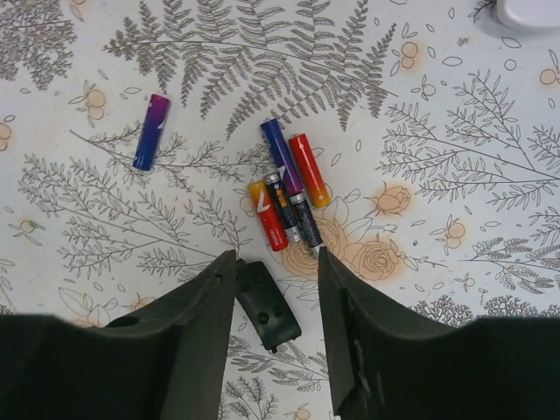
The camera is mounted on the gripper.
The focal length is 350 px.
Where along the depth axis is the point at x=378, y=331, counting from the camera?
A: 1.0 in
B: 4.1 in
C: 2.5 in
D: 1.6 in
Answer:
C: 2.5 in
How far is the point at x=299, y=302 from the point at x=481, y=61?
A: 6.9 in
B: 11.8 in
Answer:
A: 6.9 in
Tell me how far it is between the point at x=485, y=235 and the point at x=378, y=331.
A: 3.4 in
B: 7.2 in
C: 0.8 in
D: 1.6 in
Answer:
B: 7.2 in
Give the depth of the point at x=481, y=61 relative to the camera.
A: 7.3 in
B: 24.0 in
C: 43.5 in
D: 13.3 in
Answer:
A: 7.3 in
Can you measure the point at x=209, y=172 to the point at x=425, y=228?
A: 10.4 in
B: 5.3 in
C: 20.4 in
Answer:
B: 5.3 in
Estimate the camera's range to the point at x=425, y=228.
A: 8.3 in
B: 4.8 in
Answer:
A: 8.3 in
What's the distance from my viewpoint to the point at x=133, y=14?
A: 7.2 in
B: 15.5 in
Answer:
A: 7.2 in
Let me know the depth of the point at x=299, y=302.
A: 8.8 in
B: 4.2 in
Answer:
A: 8.8 in
